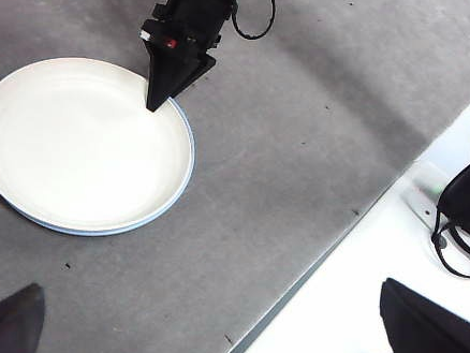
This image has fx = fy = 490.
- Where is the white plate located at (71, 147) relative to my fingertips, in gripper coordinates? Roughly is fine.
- You'd move 6 in left, 3 in down and 15 in forward.
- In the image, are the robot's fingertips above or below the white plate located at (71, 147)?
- In the image, the robot's fingertips are below the white plate located at (71, 147).
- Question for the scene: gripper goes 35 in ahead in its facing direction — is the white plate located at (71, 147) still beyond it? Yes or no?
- No
